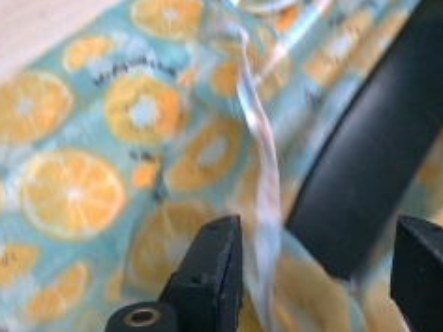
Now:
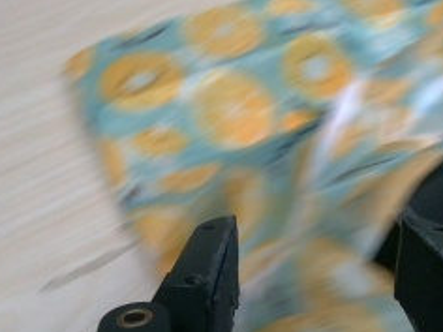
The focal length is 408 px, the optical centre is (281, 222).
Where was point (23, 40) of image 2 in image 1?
out of view
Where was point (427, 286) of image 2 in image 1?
on the gripper
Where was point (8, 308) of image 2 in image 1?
out of view
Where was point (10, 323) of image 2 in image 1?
out of view
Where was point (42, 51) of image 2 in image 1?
out of view
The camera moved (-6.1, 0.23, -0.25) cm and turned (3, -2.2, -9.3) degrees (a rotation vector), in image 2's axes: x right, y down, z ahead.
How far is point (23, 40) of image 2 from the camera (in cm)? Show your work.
In image 1: out of view, so can't triangulate
Depth ≈ 26.5 cm
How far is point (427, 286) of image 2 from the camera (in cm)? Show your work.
In image 1: it moves with the camera, so can't triangulate
Depth ≈ 8.9 cm
